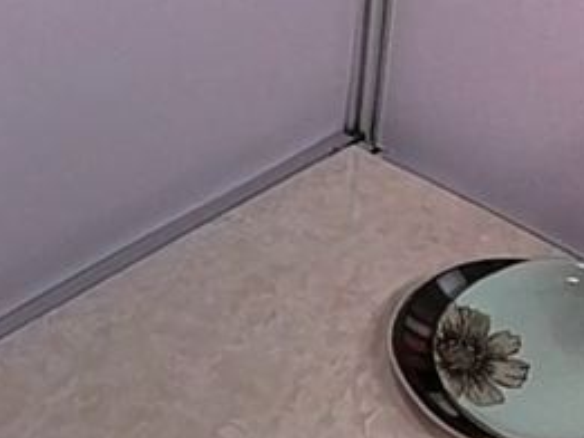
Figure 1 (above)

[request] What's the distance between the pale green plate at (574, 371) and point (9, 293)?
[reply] 48 cm
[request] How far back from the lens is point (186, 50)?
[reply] 70 cm
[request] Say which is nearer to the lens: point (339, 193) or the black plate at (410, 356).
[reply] The black plate at (410, 356)
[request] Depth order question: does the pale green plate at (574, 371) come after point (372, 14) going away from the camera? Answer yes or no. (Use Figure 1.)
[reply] No
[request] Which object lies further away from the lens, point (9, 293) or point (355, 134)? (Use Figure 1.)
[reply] Point (355, 134)
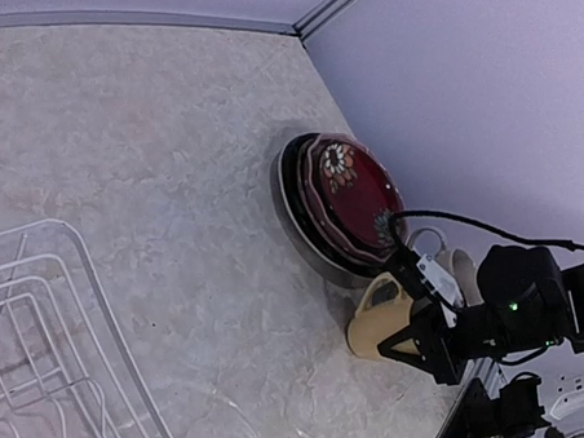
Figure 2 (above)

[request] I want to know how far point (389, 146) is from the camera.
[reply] 86 cm
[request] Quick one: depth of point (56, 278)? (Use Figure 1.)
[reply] 70 cm
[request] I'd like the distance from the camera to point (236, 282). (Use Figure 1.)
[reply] 69 cm
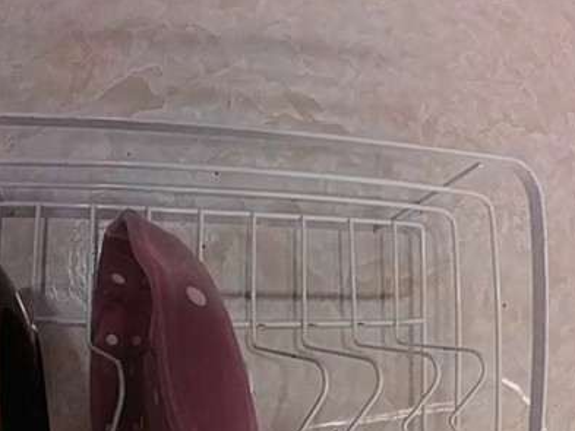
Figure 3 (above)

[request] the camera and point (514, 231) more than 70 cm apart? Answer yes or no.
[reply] No
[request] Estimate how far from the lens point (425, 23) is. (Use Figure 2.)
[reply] 75 cm
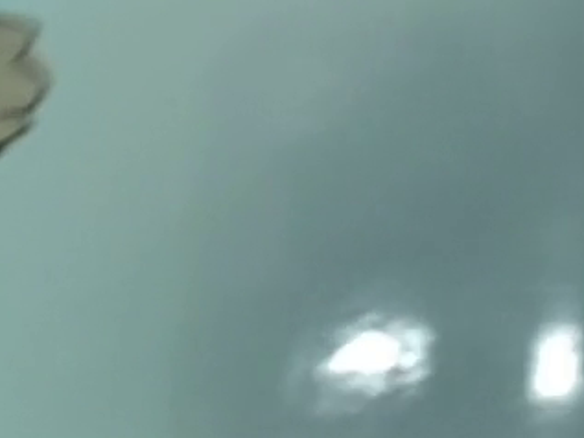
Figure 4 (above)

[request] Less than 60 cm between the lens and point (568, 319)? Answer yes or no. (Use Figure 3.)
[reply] Yes
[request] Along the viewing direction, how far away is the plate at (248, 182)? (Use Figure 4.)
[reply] 15 cm
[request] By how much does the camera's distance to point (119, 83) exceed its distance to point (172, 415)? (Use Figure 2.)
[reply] 12 cm
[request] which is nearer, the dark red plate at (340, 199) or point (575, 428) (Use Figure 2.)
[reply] The dark red plate at (340, 199)
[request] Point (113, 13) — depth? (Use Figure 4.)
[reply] 15 cm
